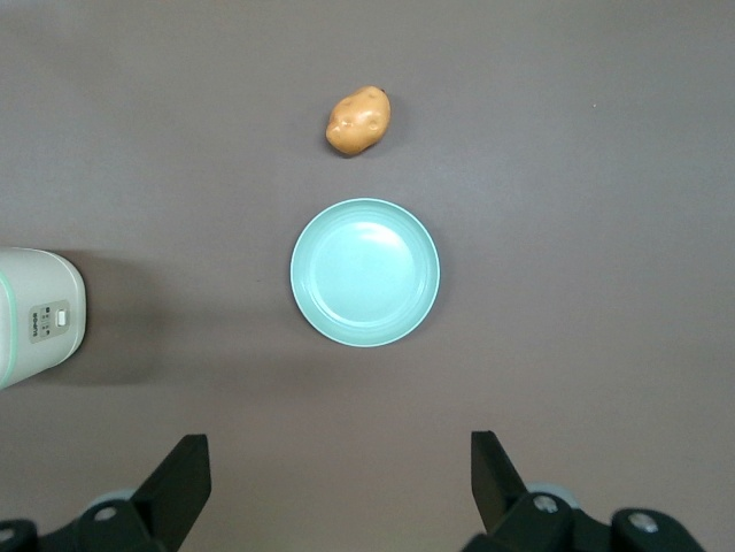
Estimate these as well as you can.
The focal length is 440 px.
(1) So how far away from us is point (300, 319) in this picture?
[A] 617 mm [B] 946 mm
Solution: [A]
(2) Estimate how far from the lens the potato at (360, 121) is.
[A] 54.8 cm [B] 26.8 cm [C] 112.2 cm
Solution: [A]
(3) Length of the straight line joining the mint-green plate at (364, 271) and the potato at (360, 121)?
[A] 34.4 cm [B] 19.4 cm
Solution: [B]
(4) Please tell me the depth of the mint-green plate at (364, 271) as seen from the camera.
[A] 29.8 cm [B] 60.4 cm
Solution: [B]
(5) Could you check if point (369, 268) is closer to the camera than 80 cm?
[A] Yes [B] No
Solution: [A]
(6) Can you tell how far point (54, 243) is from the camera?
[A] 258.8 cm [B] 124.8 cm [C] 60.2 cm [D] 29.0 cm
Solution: [C]
